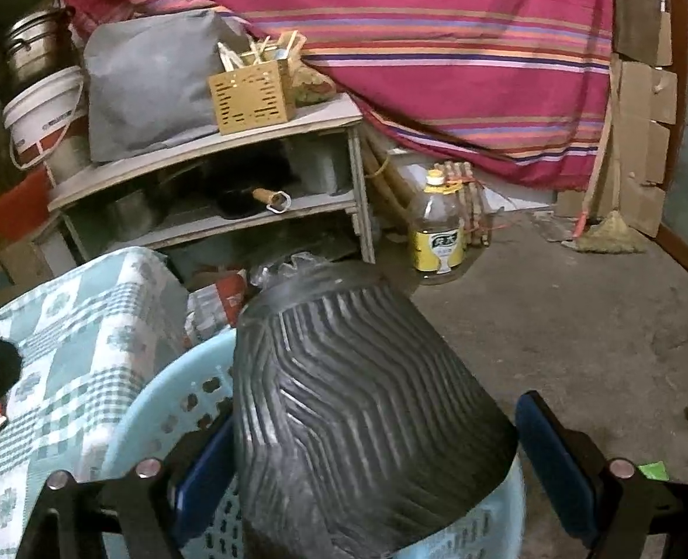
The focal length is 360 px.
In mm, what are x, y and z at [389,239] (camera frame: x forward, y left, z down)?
(1164, -147, -131)

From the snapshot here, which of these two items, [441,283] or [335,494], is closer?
[335,494]

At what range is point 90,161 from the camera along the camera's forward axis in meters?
0.85

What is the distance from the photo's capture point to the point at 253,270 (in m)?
0.96

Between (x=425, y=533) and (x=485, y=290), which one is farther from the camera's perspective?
(x=485, y=290)

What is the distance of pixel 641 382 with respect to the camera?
644mm

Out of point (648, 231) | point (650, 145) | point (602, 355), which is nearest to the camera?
point (602, 355)

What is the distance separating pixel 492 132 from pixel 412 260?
495 mm

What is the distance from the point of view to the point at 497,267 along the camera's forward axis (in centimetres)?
108.0

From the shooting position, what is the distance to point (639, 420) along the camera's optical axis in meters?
0.57

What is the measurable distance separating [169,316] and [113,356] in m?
0.15

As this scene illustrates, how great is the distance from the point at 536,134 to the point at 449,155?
325 mm

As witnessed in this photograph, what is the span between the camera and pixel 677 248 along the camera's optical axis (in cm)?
92.6

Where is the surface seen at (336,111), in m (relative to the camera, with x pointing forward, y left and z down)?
(0.678, 0.021, -0.340)

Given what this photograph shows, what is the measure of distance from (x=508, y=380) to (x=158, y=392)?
75.6 centimetres

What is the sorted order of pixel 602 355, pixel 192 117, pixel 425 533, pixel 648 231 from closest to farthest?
pixel 425 533
pixel 192 117
pixel 602 355
pixel 648 231

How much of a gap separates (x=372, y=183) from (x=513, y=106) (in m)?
0.53

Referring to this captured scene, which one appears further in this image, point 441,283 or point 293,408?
point 441,283

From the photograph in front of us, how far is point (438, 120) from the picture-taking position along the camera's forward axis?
97.9 cm

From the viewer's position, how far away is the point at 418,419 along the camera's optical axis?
8.1 cm

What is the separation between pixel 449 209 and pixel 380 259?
0.943 ft

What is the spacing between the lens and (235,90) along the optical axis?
2.030 ft

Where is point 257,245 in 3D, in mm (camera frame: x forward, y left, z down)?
(996, 245, -97)
